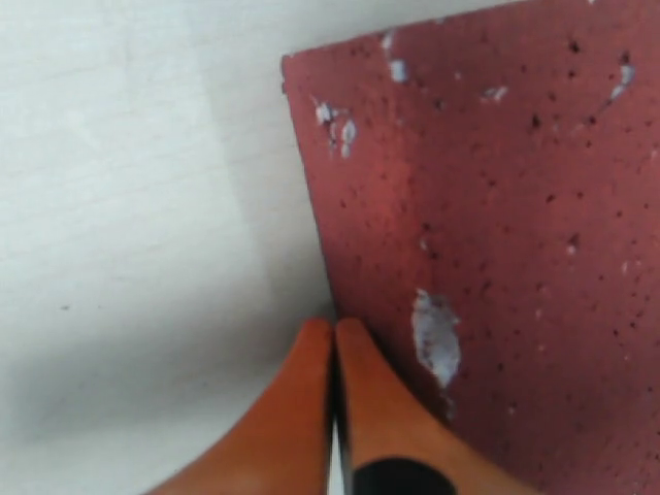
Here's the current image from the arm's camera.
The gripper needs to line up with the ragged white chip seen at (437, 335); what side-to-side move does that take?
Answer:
Right: 0.018 m.
